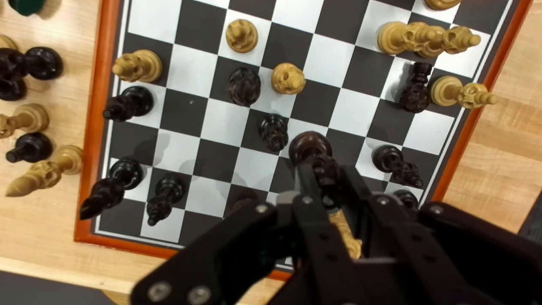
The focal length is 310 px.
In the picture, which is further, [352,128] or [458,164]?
[458,164]

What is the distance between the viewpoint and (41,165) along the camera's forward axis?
0.891ft

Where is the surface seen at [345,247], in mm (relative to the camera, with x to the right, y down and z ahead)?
(22, 28, 92)

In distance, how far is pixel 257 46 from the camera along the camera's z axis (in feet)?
0.918

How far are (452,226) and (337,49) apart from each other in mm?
211

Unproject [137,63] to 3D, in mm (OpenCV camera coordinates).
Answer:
(-100, -67, 236)

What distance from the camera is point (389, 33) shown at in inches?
10.62

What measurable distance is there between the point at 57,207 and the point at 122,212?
0.253 feet

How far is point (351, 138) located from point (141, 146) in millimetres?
205

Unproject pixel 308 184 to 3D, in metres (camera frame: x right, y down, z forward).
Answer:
(0.017, 0.015, 0.142)

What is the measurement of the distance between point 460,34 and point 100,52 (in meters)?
0.296

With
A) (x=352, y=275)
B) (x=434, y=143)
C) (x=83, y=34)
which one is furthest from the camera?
(x=434, y=143)

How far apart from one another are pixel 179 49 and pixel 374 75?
0.589 feet

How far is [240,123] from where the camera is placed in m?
0.300

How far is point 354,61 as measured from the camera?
28.7 cm

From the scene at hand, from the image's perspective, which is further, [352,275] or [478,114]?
[478,114]

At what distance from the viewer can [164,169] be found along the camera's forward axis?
30.9 centimetres

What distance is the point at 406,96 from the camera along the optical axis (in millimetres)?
280

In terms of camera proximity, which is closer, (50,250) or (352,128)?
(352,128)

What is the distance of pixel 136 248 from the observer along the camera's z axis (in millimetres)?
337

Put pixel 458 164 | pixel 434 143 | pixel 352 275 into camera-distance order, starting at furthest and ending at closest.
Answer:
pixel 458 164, pixel 434 143, pixel 352 275

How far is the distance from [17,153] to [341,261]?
0.332m

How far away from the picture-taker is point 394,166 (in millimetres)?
284
